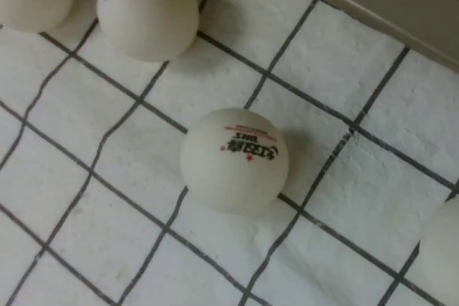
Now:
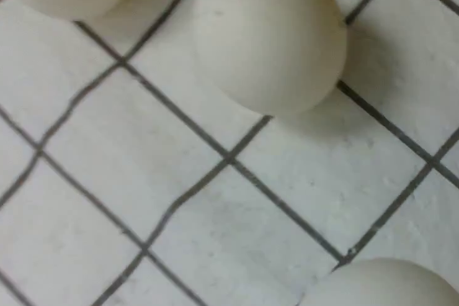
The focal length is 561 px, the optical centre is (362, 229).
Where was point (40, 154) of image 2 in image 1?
[25, 124]
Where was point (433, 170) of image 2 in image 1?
[267, 79]
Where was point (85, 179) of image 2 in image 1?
[52, 135]
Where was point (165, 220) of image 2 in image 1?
[102, 149]
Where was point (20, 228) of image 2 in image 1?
[15, 175]
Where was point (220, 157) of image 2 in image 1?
[134, 101]
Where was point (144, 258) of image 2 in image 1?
[91, 178]
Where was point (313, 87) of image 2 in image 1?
[168, 31]
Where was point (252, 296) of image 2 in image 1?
[160, 187]
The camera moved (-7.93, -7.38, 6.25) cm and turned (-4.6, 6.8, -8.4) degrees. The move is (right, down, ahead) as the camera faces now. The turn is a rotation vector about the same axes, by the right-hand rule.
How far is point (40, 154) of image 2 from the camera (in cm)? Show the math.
Same point in image 1: (25, 124)
Lens distortion: small
With the camera's turn undone = (25, 124) rotated by (4.6, -6.8, 8.4) degrees = (-57, 7)
Shift in y = 7 - 154 = -147 px
Pixels from centre = 7 - 229 = -222 px
Depth = (focal length · move down - pixels from centre · move ahead) / shift = (561 · (-7.38) - (-222) · 6.25) / (-147) = (-4140.18 - (-1387.5)) / (-147) = -2752.68 / (-147) = 18.7 cm
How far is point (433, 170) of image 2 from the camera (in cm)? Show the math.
Same point in image 1: (267, 79)
Lens distortion: small
With the camera's turn undone = (267, 79) rotated by (4.6, -6.8, 8.4) degrees = (221, 7)
Shift in x = 221 - 433 = -212 px
Pixels from centre = 221 - 362 = -141 px
Depth = (focal length · move right - pixels from centre · move ahead) / shift = (561 · (-7.93) - (-141) · 6.25) / (-212) = (-4448.73 - (-881.25)) / (-212) = -3567.48 / (-212) = 16.8 cm
